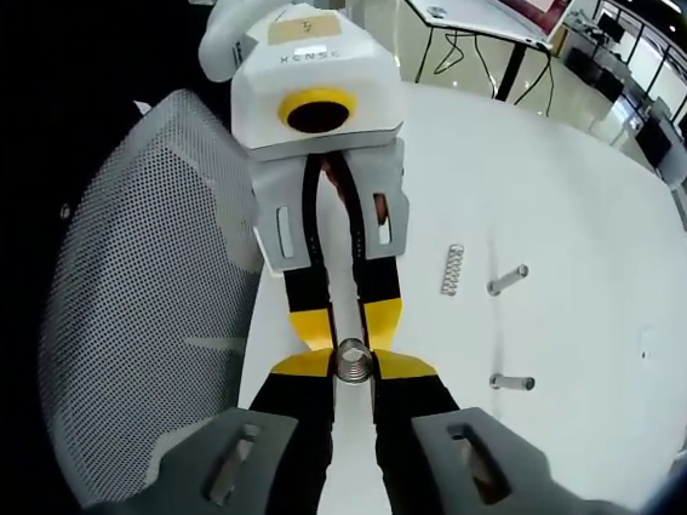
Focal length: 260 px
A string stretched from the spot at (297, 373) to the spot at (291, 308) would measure 4.4 cm.
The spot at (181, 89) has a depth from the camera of 15.3 cm.
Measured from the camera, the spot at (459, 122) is 34.5 cm away.
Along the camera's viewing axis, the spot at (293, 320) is 13.0 cm out.
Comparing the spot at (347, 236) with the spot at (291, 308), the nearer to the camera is the spot at (291, 308).
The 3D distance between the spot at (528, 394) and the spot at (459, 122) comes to 39.3 cm.
